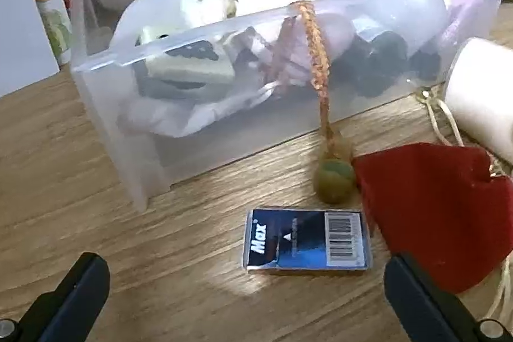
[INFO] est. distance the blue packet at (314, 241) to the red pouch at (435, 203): 5.8 centimeters
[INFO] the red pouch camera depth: 13.4 centimeters
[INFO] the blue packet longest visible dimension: 4.9 centimeters
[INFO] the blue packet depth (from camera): 13.0 centimeters
